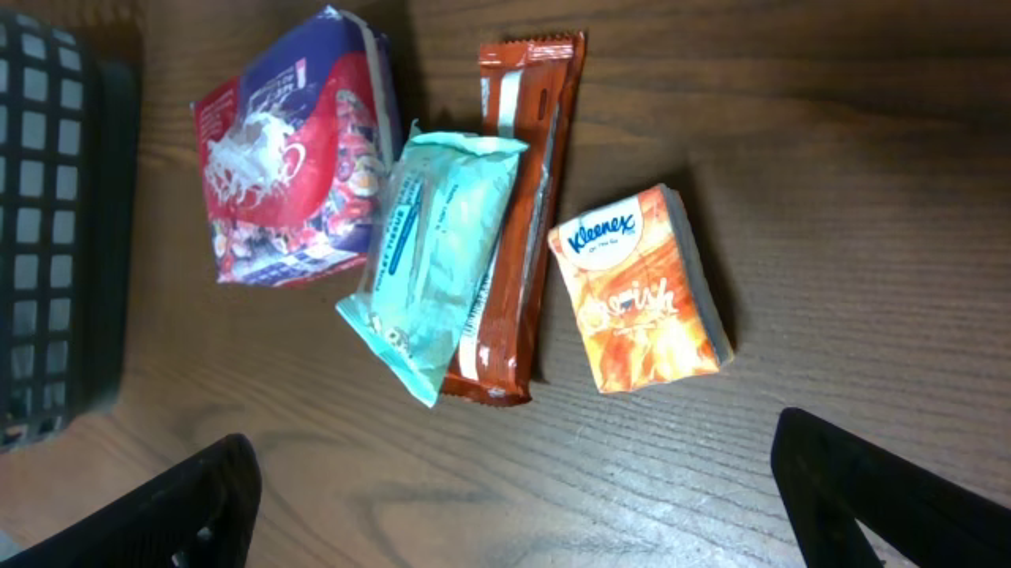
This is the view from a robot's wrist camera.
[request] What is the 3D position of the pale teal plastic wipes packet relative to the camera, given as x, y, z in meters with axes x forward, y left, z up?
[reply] (0.223, 0.023, 0.039)
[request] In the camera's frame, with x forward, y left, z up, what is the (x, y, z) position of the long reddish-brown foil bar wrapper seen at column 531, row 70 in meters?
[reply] (0.237, -0.014, 0.098)
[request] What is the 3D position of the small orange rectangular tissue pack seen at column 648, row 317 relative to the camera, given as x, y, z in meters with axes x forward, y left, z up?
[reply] (0.195, -0.056, -0.014)
